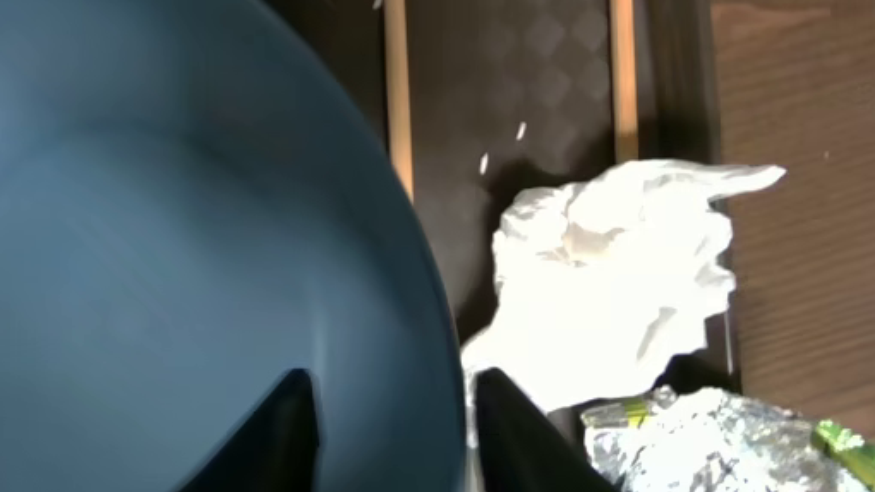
**Along the gripper's axis, how far is the white tissue located at (615, 282) ahead of the jaws?**
about 0.08 m

**The white tissue located at (615, 282) is to the right of the end effector, true?**
yes

